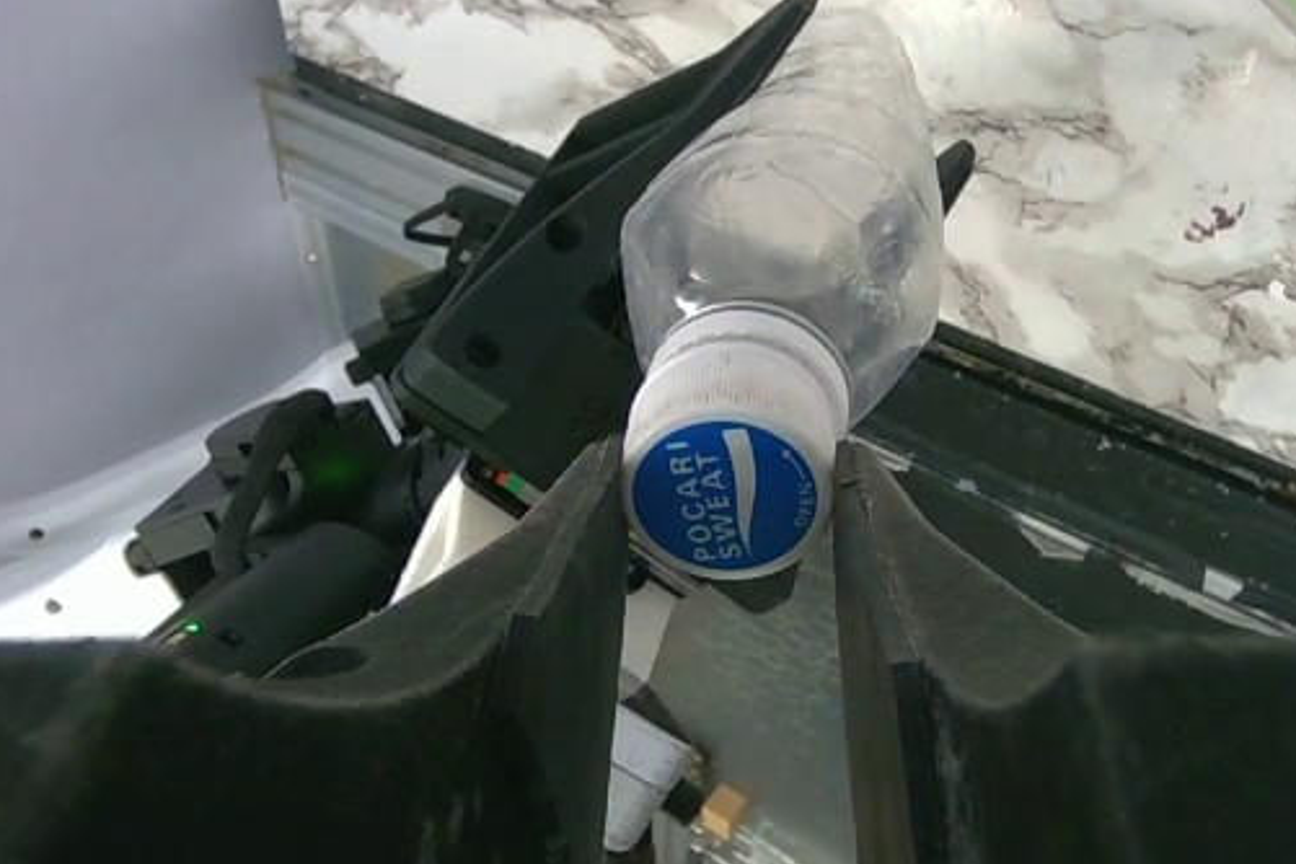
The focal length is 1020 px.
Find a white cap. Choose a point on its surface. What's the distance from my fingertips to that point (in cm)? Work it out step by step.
Where the fingertips would meet: pixel (741, 466), depth: about 14.9 cm
White cap: pixel (735, 430), depth: about 12.8 cm
Ahead = object depth - fingertip depth = 12.8 - 14.9 = -2.1 cm
Right of the fingertips: about 0.0 cm
Down from the fingertips: about -0.7 cm
Straight-line distance = sqrt(ahead^2 + right^2 + down^2) = sqrt((-2.1)^2 + 0.0^2 + (-0.7)^2) = 2.2 cm
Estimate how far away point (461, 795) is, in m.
0.064
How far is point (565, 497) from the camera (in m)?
0.118
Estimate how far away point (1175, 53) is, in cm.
36.4
